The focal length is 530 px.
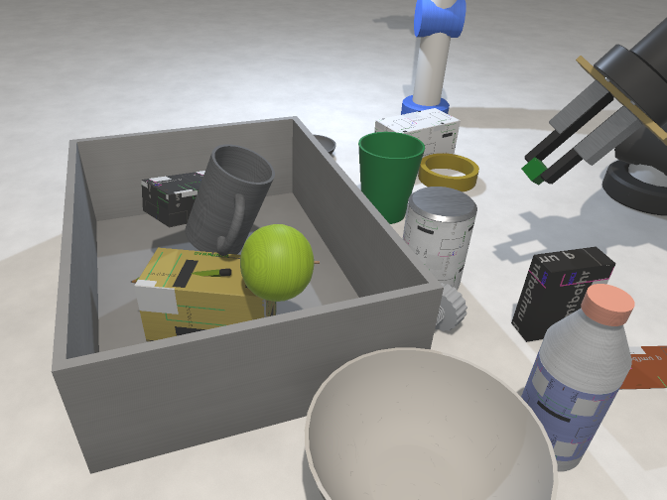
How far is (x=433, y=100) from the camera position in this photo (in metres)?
1.035

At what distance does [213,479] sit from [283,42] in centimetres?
138.3

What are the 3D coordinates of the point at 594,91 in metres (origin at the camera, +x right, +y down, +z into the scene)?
(0.250, -0.152, 0.520)

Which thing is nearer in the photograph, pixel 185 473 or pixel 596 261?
pixel 185 473

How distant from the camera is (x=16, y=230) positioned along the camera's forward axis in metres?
0.687

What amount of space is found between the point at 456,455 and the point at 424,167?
50.4 centimetres

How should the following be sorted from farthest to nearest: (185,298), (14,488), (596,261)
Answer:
1. (596,261)
2. (185,298)
3. (14,488)

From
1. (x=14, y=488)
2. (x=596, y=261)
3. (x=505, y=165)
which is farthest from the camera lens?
(x=505, y=165)

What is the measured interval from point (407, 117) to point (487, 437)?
58.6 cm

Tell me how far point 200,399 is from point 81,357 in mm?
98

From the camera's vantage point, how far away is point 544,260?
0.524 metres

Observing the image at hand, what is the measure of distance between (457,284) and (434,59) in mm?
546

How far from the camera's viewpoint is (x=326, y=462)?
40.0cm

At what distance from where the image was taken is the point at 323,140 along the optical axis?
3.049 ft

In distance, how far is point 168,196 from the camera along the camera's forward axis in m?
0.537

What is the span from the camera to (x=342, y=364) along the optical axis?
1.471ft

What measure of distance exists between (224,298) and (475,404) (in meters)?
0.239

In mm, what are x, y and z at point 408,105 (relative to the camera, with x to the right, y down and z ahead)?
(147, -284, 1043)

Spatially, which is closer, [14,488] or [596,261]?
[14,488]

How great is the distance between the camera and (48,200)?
753 mm

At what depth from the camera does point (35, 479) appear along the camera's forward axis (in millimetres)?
406

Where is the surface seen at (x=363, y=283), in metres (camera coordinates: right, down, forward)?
(0.033, 0.037, 0.583)
